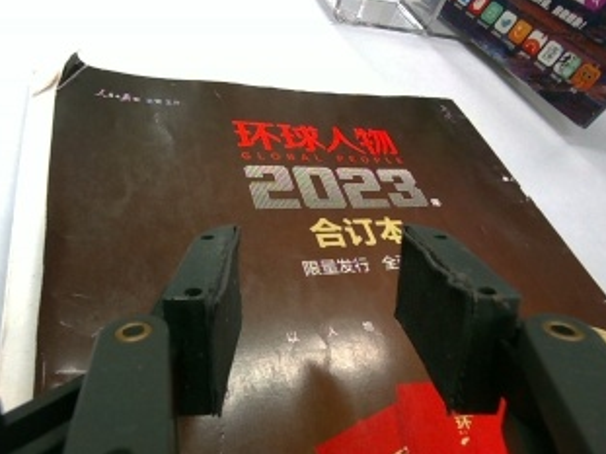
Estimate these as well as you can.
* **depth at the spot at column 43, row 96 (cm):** 16.4
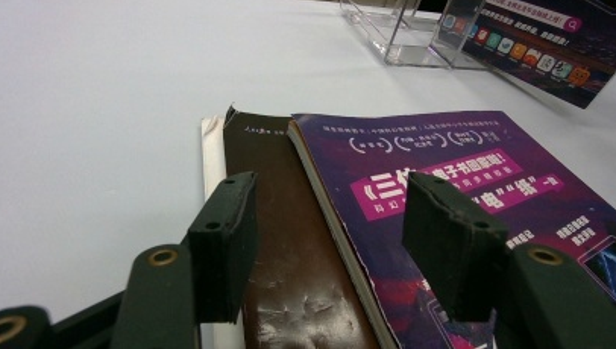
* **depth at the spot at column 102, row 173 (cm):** 17.1
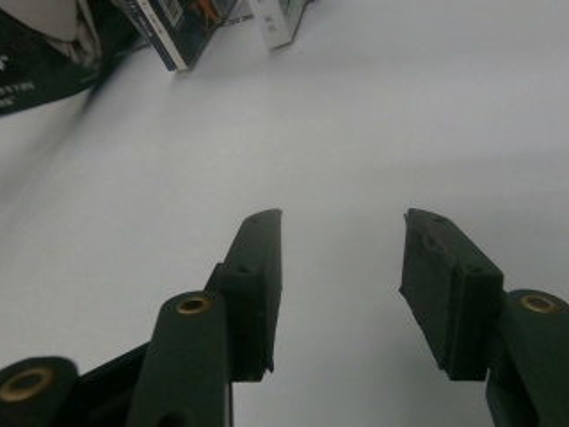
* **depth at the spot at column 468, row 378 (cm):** 7.4
